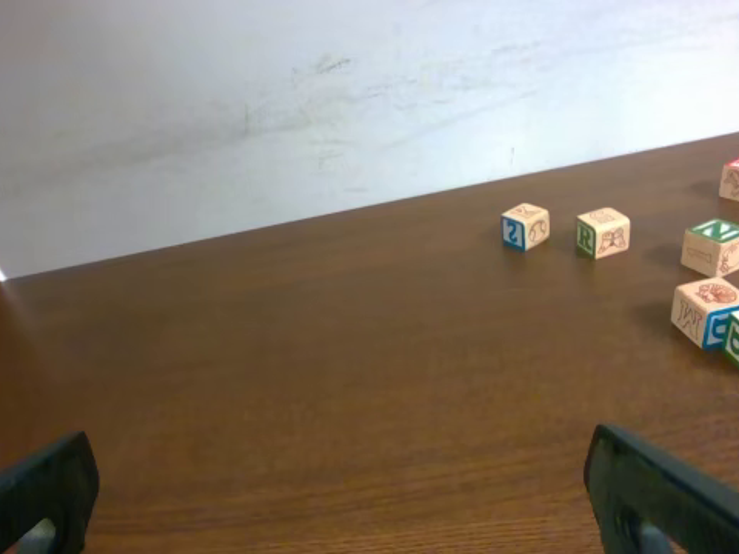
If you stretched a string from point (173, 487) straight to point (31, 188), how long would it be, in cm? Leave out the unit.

47.8

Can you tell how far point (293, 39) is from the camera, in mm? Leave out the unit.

517

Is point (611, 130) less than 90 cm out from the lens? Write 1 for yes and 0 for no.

1

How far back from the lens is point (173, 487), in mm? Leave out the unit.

307

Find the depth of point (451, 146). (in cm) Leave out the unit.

58.4

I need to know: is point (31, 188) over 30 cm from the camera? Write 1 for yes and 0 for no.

1

